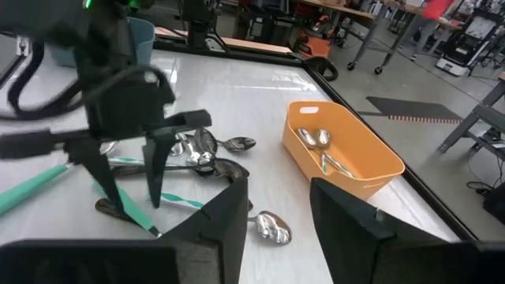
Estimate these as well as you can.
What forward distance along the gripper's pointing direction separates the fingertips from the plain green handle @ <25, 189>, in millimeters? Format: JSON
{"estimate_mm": 152}
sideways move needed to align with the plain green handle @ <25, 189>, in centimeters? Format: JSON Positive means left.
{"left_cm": 27.0}
